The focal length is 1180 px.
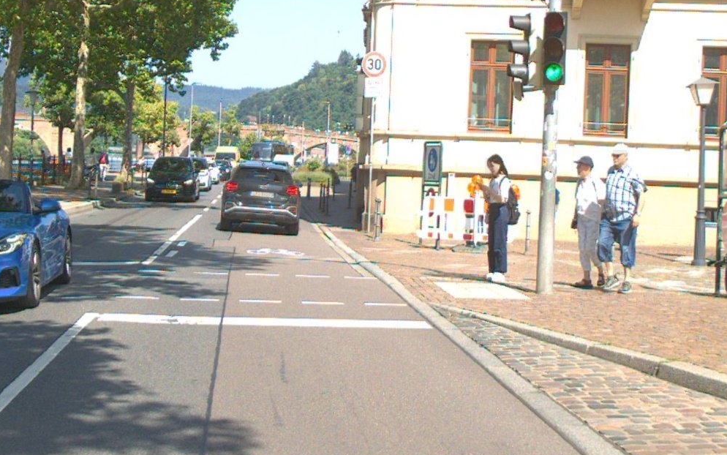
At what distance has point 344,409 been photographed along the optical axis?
754cm

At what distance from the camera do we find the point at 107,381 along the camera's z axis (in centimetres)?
815

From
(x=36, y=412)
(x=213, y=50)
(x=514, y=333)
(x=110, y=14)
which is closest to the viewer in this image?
(x=36, y=412)

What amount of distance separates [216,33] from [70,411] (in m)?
43.0

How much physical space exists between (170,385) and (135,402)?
70cm

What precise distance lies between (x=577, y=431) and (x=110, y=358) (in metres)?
3.78

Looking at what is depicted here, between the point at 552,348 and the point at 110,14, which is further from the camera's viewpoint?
the point at 110,14

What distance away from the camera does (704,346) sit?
9.51 meters

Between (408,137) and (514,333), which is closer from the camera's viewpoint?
(514,333)

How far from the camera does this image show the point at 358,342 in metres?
10.3

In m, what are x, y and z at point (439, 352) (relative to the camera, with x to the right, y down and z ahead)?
(0.62, 0.98, 9.87)

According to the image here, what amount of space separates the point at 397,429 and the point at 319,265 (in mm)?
11476

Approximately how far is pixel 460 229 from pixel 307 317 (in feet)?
42.0

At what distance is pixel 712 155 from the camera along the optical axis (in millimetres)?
28195

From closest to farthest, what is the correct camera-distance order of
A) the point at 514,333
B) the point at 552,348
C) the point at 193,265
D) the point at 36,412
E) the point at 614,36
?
the point at 36,412 → the point at 552,348 → the point at 514,333 → the point at 193,265 → the point at 614,36

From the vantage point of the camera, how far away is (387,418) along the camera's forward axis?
730 cm

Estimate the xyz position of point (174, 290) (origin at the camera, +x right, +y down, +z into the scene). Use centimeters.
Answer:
(-222, 71, 1380)

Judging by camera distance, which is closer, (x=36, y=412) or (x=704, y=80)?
(x=36, y=412)

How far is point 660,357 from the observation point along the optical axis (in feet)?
29.5

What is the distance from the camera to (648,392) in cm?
810

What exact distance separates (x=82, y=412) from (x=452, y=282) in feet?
28.8

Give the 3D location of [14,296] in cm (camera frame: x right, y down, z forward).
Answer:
(-354, 67, 1183)

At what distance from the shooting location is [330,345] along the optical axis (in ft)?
32.6
